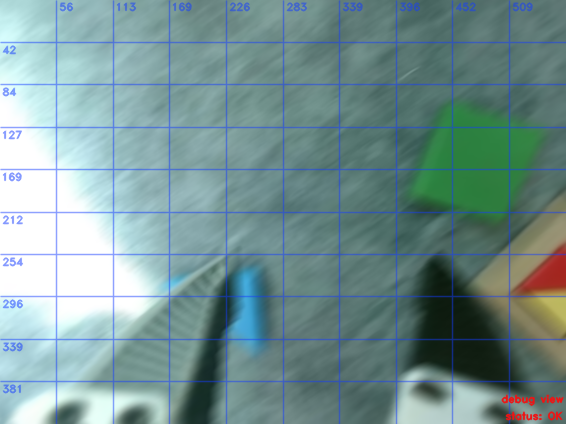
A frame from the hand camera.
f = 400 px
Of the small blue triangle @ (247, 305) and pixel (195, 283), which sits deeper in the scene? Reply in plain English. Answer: the small blue triangle @ (247, 305)
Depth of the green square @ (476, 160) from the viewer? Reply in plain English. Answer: Maybe 13.5 cm.
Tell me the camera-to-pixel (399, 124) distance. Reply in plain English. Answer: 14.2 cm.
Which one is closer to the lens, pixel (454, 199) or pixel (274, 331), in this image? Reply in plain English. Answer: Pixel (454, 199), it seems.
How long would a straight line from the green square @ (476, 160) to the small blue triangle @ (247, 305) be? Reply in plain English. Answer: roughly 9.4 cm
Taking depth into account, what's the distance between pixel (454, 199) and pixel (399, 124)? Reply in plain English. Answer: About 3.2 cm apart.
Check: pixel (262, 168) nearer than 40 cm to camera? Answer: yes
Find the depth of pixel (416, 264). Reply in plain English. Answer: It's 15.4 cm away.
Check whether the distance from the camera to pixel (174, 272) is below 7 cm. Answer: no
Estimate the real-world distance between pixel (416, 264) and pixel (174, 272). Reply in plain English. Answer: About 9.4 cm.
